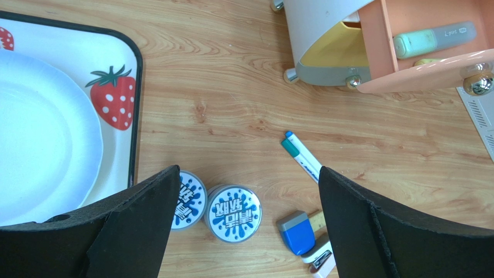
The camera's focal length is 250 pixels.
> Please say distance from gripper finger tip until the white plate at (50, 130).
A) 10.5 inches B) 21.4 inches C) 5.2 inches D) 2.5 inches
A
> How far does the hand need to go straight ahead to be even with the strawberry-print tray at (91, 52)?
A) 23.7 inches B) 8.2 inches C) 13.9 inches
B
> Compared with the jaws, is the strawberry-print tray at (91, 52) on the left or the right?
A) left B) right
A
